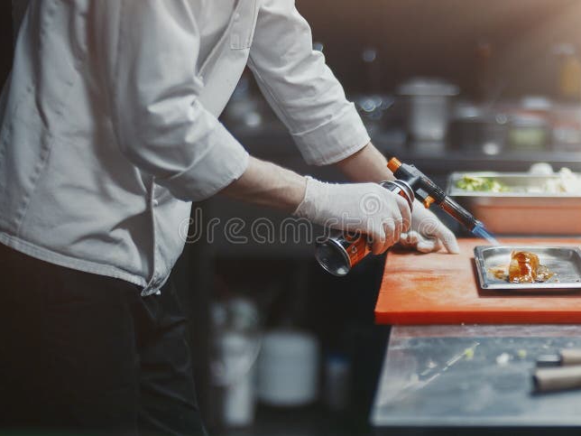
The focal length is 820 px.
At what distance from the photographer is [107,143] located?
1.28m

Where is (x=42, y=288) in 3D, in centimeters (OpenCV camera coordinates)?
(-38, 11, 127)

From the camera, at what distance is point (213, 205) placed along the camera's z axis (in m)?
2.88

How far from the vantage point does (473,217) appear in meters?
1.61

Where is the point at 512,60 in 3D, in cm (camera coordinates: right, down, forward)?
(93, -66, 343)

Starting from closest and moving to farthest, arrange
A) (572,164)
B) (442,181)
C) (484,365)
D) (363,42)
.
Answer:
(484,365)
(442,181)
(572,164)
(363,42)

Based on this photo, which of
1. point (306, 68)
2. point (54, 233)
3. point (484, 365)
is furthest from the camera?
point (306, 68)

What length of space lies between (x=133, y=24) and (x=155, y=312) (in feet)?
1.85

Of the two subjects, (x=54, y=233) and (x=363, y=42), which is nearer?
(x=54, y=233)

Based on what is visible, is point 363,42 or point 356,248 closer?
point 356,248

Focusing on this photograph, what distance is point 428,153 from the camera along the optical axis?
285 centimetres

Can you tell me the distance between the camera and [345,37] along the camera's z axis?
11.2 feet

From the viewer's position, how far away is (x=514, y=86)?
3.45m

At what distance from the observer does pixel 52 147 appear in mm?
1250

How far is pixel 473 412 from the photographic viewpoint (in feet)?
3.01

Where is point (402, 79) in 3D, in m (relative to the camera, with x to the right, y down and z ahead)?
(0.47, -0.58, 3.44)

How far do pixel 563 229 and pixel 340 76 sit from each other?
1891 millimetres

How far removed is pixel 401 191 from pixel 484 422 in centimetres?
60

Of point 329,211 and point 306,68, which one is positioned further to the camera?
point 306,68

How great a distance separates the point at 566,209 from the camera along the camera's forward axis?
1.67 m

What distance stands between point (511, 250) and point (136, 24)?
0.80m

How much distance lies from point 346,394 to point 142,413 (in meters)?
1.55

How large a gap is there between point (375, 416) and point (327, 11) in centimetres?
270
